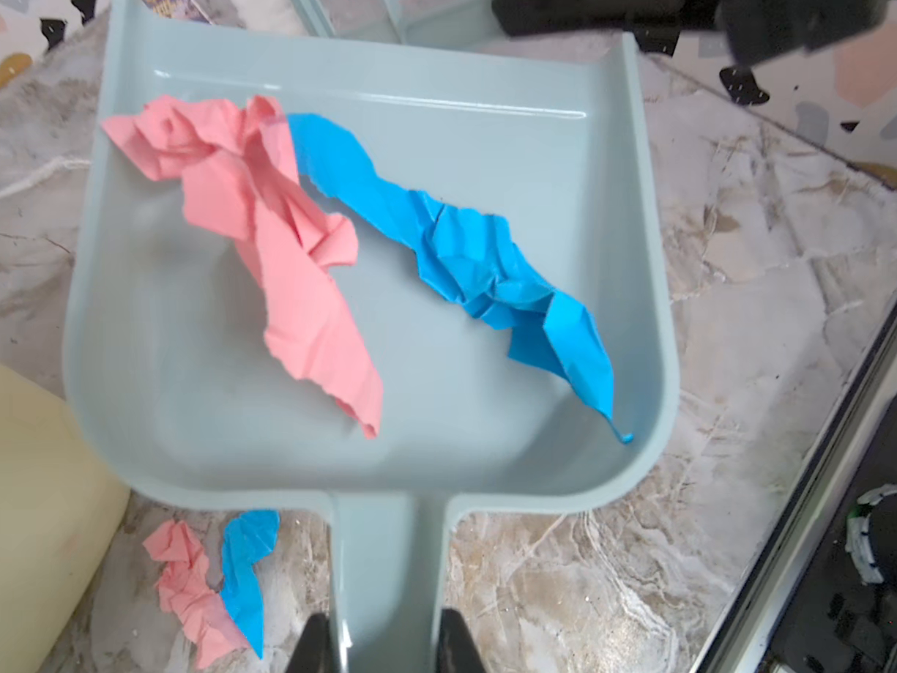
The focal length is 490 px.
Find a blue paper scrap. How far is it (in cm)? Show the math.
Pixel: (472, 265)
Edges: (309, 114), (613, 380)
Apparent size = √((613 - 309)² + (380 - 114)²) = 404 px
Real size ≈ 9.3 cm
Distance from the camera = focal length × real size / apparent size = 490 × 9.3 / 404 = 11.3 cm
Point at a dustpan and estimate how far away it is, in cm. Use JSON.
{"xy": [521, 137], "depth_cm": 13.6}
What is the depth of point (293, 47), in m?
0.13
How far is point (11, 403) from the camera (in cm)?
22.3
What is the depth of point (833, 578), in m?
0.30
